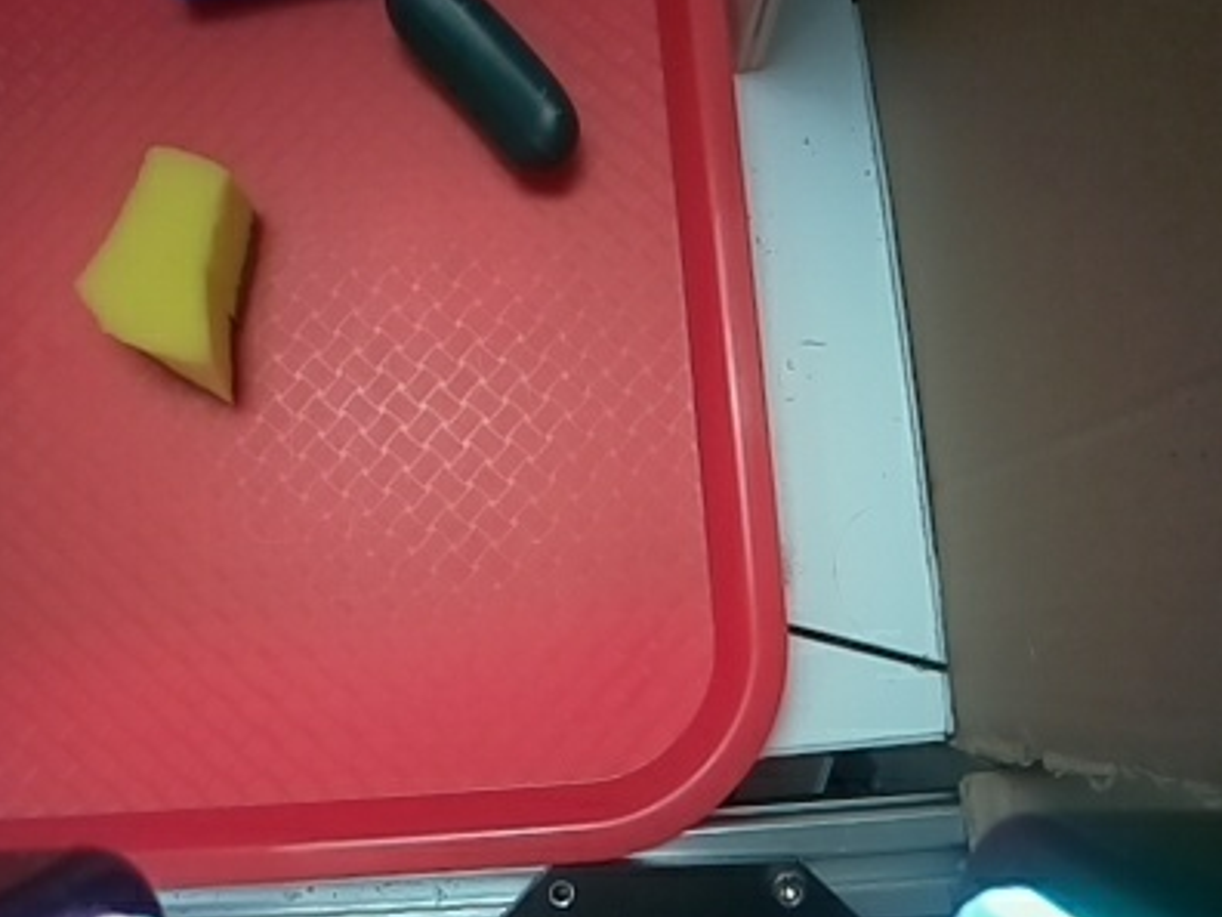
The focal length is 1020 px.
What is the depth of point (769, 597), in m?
0.30
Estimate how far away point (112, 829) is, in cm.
30.6
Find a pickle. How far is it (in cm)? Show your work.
Pixel: (482, 69)
Endpoints: (445, 98), (516, 34)
Apparent span = sqrt((516 - 445)^2 + (98 - 34)^2) = 96 px
Real span ≈ 2.8 cm
Distance from the camera = focal length * real span / apparent span = 1020 * 2.8 / 96 = 29.8 cm
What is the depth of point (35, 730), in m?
0.31
